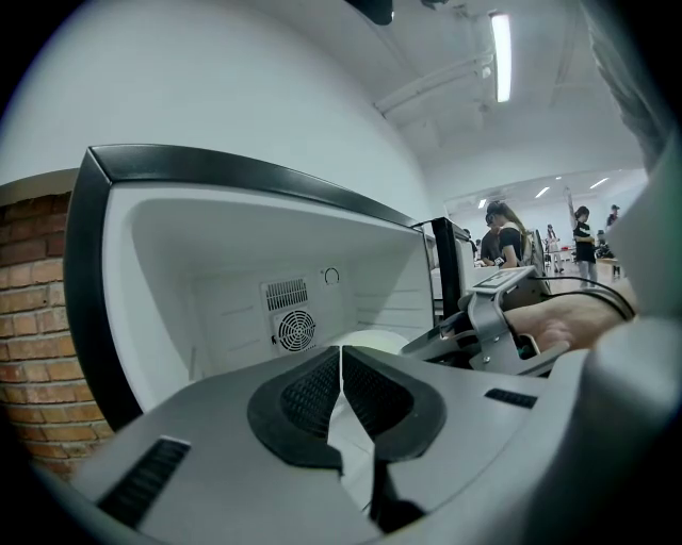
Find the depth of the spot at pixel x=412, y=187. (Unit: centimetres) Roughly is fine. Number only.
158

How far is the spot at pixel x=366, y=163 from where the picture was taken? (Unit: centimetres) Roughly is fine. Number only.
82

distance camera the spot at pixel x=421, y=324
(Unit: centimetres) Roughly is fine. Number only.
30

